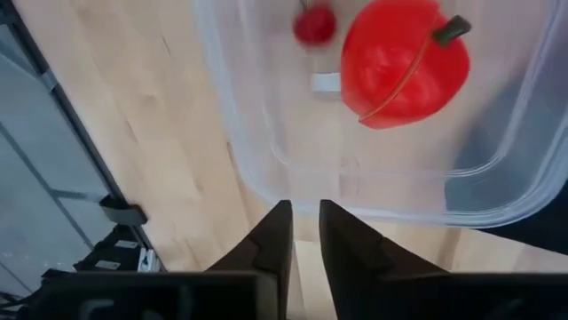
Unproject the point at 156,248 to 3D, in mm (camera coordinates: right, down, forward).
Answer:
(-171, 116, 388)

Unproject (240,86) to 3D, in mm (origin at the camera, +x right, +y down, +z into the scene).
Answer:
(-30, -53, 200)

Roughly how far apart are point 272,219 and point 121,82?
213mm

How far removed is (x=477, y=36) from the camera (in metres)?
0.15

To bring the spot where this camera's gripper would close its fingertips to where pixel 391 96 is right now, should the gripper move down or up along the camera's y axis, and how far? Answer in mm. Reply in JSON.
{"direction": "up", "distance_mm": 49}

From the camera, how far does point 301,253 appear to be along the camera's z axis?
1.007 ft

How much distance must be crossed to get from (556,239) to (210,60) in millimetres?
283

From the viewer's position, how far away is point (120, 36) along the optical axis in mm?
208

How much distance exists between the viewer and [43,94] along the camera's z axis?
265mm

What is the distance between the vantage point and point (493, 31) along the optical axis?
0.480 feet

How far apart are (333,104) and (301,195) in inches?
3.52

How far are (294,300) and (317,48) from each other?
13.04 inches

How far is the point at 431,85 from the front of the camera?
125 mm

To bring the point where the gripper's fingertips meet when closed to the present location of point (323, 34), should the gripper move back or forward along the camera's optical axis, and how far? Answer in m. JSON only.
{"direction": "forward", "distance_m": 0.054}

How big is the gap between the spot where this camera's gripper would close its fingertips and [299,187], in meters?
0.14

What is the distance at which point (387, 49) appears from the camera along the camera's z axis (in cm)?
12.4

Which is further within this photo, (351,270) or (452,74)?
(452,74)

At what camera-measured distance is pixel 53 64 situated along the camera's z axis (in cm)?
24.0

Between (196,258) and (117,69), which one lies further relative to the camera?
(196,258)

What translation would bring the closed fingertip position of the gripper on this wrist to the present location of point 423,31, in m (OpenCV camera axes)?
(0.049, -0.074, 0.011)

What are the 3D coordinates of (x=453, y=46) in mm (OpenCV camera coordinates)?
(74, -50, 124)

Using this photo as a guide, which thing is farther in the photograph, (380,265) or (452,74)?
(452,74)

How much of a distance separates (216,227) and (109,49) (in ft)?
0.65

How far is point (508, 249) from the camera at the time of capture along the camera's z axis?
0.23 meters

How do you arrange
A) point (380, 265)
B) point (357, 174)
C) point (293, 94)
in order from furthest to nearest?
point (357, 174) → point (293, 94) → point (380, 265)

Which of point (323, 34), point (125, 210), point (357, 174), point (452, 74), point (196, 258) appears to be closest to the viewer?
point (452, 74)

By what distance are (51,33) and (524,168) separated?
0.35m
